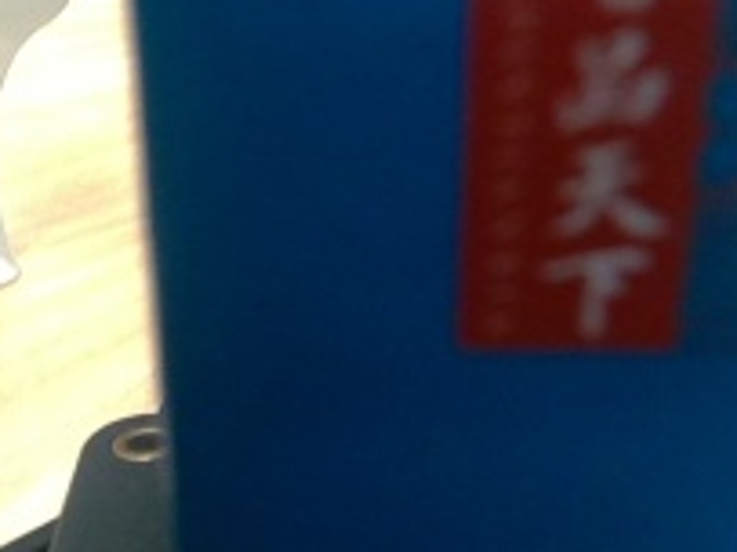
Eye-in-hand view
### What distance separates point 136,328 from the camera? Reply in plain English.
Point 136,328 sits 314 millimetres from the camera.

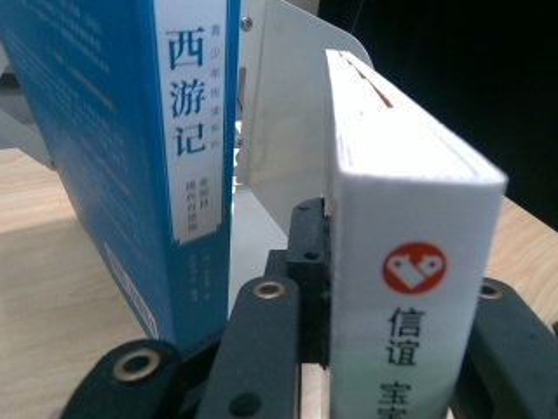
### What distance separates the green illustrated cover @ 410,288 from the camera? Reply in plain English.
The green illustrated cover @ 410,288 sits 53 millimetres from the camera.

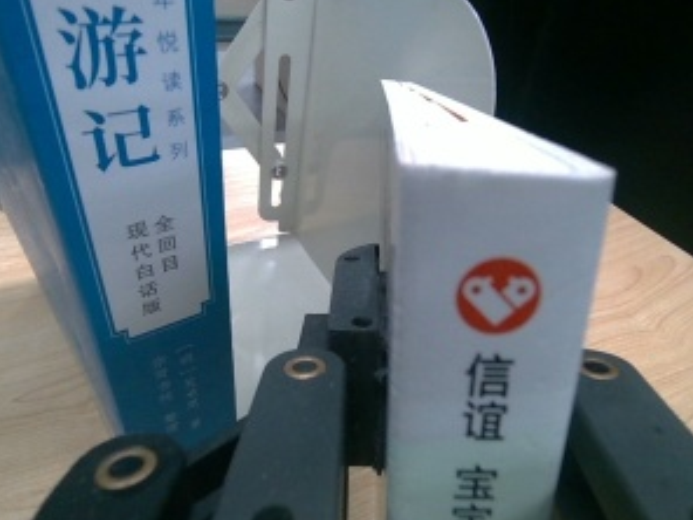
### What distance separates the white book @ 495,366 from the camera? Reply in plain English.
The white book @ 495,366 sits 55 millimetres from the camera.

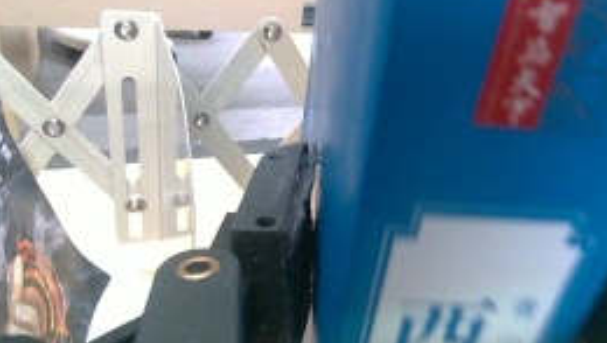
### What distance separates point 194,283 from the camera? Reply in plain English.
Point 194,283 sits 71 millimetres from the camera.

